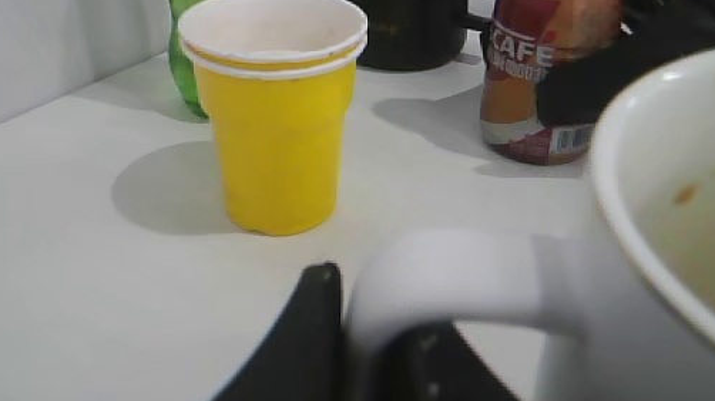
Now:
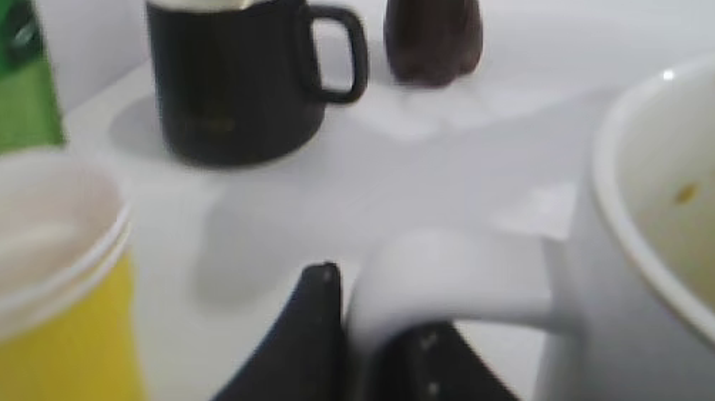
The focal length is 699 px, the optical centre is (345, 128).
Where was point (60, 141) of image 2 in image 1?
hidden
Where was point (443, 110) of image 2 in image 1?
hidden
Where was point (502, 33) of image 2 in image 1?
hidden
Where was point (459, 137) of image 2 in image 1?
hidden
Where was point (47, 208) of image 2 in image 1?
[287, 33]
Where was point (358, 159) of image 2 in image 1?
hidden
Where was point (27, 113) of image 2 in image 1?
out of view
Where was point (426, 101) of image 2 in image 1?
hidden
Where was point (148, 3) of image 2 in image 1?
out of view
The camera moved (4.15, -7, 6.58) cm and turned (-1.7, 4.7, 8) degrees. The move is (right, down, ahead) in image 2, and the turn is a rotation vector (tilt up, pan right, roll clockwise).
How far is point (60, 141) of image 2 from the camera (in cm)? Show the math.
In image 1: hidden, so can't triangulate
Depth by eye ≈ 29.5 cm
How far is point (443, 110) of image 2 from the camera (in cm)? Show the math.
In image 1: hidden, so can't triangulate
Depth by eye ≈ 40.1 cm
